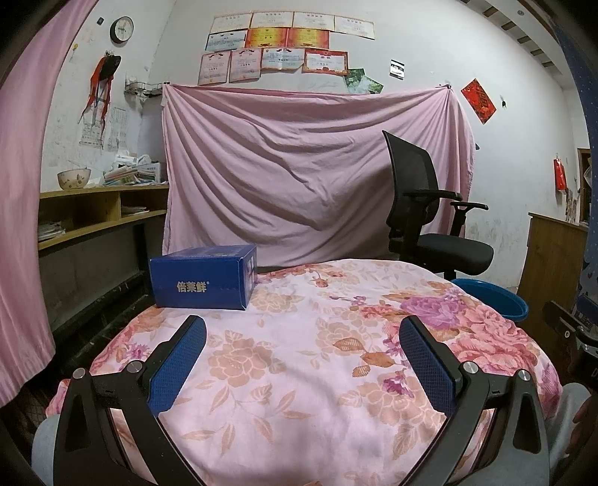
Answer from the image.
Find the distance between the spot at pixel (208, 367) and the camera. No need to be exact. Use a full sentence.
The camera is separated from the spot at pixel (208, 367) by 19 centimeters.
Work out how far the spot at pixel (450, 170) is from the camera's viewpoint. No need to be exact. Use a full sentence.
The distance between the camera and the spot at pixel (450, 170) comes out to 120 centimeters.
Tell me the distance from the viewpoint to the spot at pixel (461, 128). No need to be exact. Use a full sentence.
Judging by eye, the spot at pixel (461, 128) is 107 centimeters from the camera.
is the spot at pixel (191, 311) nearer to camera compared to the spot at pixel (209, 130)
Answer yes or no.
yes
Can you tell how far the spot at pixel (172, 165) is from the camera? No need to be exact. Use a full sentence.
Judging by eye, the spot at pixel (172, 165) is 107 centimeters from the camera.
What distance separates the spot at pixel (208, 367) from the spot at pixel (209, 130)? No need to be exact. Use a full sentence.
The spot at pixel (209, 130) lies at a distance from the spot at pixel (208, 367) of about 126 centimeters.
